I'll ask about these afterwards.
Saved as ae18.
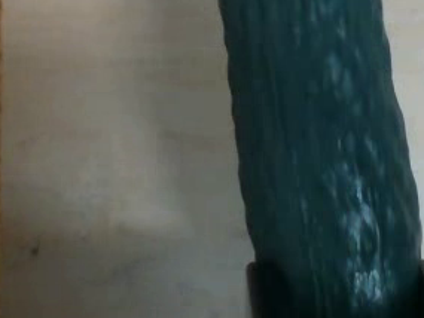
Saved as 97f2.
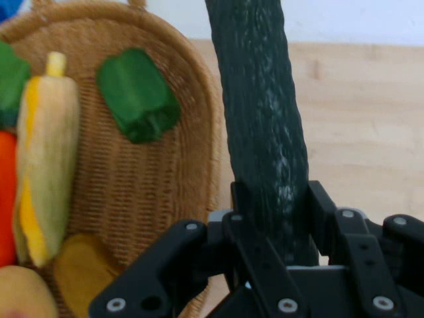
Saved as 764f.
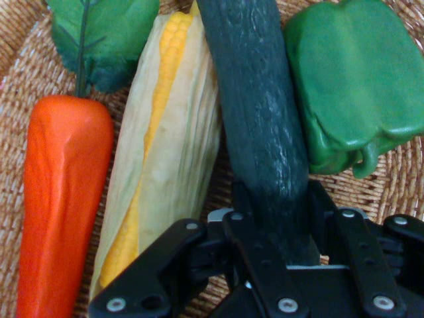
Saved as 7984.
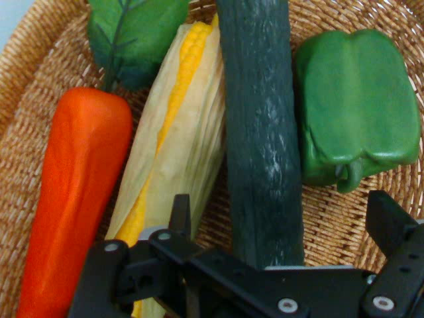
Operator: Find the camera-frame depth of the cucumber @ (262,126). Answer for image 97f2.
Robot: approx. 17.8 cm
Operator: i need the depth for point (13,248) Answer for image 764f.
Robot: approx. 23.3 cm
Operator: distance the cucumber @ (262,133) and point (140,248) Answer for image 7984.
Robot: approx. 8.5 cm
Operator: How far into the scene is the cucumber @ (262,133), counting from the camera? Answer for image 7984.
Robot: approx. 19.3 cm
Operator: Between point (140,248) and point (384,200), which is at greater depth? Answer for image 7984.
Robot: point (384,200)
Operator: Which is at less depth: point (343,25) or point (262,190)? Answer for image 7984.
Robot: point (262,190)
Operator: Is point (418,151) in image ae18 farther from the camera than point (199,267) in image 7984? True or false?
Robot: true
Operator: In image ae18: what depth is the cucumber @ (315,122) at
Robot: approx. 18.1 cm
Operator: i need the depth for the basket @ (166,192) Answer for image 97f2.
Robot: approx. 41.4 cm
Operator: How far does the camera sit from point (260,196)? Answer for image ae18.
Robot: approx. 18.8 cm
